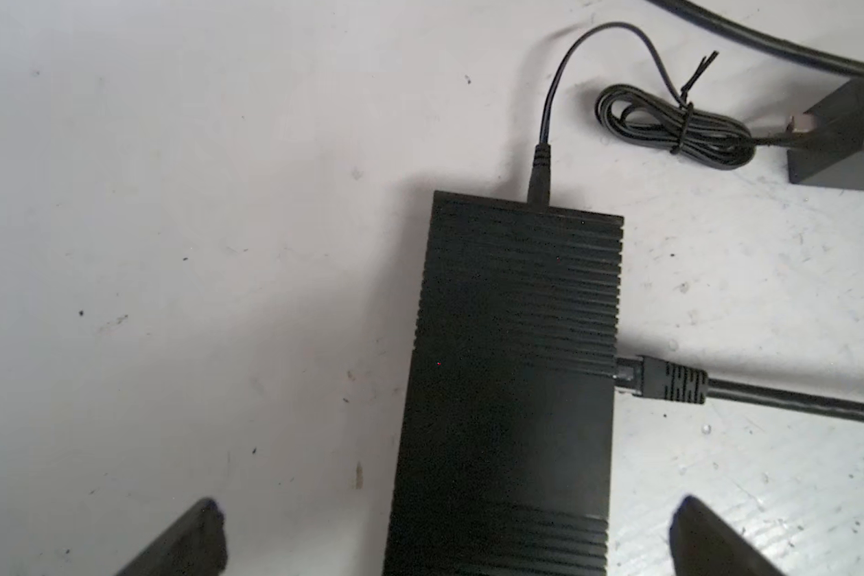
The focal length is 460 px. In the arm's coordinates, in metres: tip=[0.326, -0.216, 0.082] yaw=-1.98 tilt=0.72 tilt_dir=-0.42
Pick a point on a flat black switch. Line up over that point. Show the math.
Flat black switch: at (506, 423)
Going straight down, the gripper lands at: (437, 476)
Gap right in the picture ≈ 0.021 m
Gap up in the picture ≈ 0.014 m
Picture right, in the arm's axes = (cos(yaw), sin(yaw)) = (cos(-1.98), sin(-1.98)) = (-0.398, -0.917)
Picture up, in the arm's axes = (-sin(yaw), cos(yaw)) = (0.917, -0.398)
Move = gap right × picture right + gap up × picture up = 0.021 × (-0.398, -0.917) + 0.014 × (0.917, -0.398) = (0.004, -0.025) m
Goal = tip + move = (0.326, -0.216) + (0.004, -0.025) = (0.330, -0.241) m
Distance to move = √(0.004² + (-0.025)²) = 0.025 m
Lined up before moving (within 0.02 m)? 0.025 ≥ 0.02, so no
